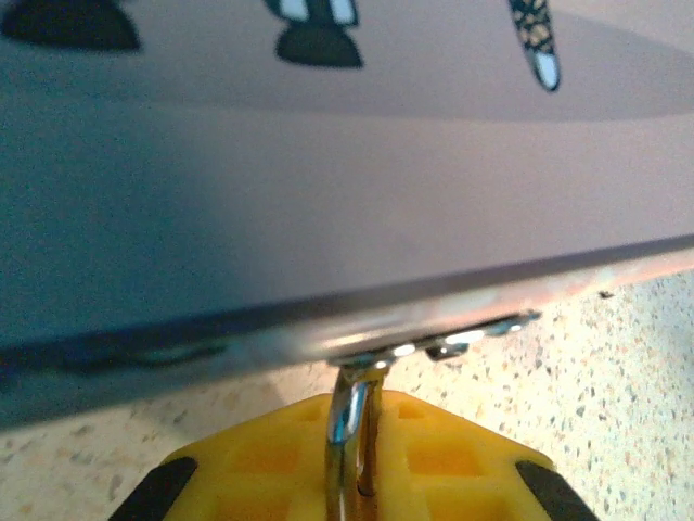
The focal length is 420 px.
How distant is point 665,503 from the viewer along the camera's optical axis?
0.16m

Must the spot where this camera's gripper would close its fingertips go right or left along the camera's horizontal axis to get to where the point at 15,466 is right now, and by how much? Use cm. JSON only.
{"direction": "left", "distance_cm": 6.7}

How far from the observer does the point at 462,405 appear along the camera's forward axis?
5.14 inches

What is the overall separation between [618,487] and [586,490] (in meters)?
0.02

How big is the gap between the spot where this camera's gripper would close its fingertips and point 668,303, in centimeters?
17.0

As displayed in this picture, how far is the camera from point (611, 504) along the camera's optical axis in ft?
0.49

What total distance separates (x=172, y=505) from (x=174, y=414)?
0.05 m

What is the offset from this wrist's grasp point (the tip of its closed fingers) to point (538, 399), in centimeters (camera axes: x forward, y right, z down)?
(5.1, 6.5, 1.4)

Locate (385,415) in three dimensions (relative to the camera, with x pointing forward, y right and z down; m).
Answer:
(0.078, 0.007, 0.029)

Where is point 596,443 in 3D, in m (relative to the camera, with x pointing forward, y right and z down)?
(0.153, 0.092, 0.067)

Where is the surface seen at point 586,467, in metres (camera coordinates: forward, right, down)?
(0.149, 0.085, 0.074)

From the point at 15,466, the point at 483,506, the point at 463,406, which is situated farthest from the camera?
the point at 463,406

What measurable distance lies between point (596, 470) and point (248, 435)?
142 millimetres

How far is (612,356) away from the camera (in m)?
0.16

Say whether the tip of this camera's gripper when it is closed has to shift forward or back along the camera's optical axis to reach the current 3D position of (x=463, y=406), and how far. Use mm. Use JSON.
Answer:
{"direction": "forward", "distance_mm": 38}

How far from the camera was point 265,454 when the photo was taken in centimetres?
6.7

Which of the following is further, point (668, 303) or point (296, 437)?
point (668, 303)

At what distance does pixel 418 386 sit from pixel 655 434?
0.12 meters

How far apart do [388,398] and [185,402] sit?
0.05 m

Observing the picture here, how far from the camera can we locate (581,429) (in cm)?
15.1

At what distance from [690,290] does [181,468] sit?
228 mm

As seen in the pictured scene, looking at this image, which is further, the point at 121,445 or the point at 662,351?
the point at 662,351

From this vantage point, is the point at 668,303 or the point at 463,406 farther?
the point at 668,303

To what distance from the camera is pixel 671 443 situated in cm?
17.1

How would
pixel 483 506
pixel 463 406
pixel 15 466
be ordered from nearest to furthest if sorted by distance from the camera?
pixel 483 506 → pixel 15 466 → pixel 463 406

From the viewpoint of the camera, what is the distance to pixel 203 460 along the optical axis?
0.06m

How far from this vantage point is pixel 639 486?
0.520 ft
